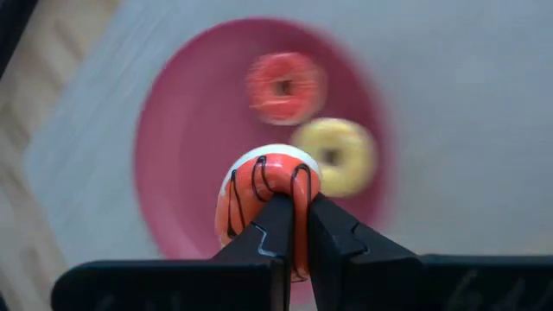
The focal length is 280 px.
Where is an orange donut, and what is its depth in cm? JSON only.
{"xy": [285, 81], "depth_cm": 19.1}
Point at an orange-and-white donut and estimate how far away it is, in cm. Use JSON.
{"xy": [275, 164], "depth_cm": 10.0}
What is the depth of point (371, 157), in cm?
17.4
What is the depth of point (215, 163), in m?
0.232
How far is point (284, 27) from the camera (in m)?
0.188
